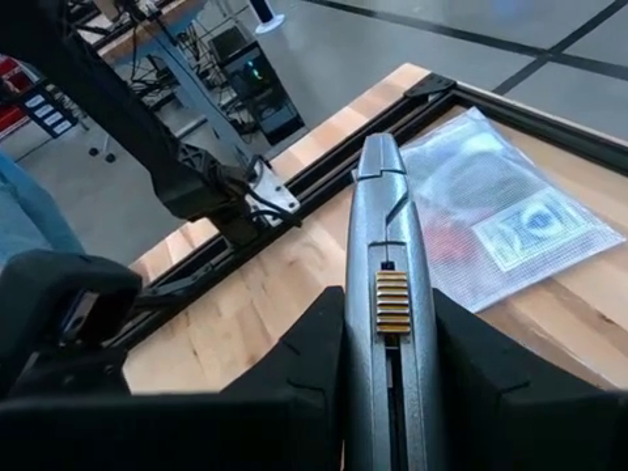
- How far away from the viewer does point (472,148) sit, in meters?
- About 0.525 m
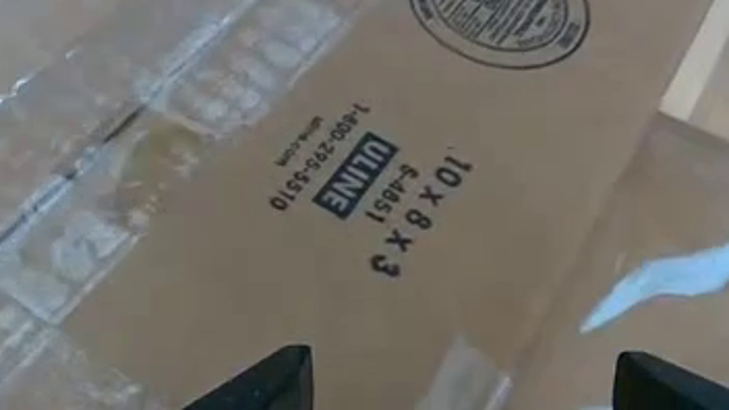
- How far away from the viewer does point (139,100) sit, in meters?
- About 0.176 m
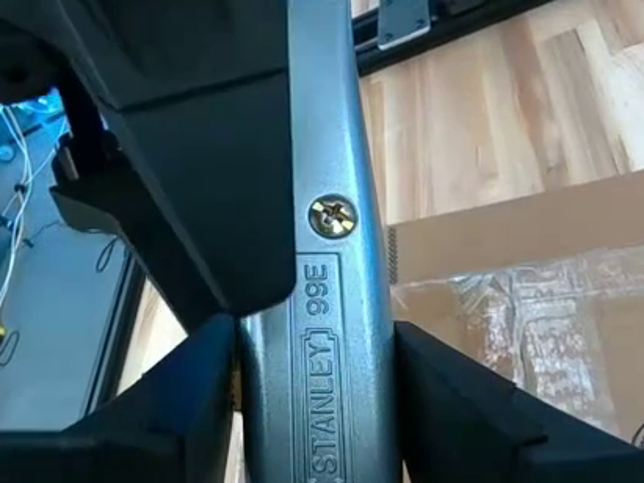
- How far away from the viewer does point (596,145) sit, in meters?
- About 0.366 m
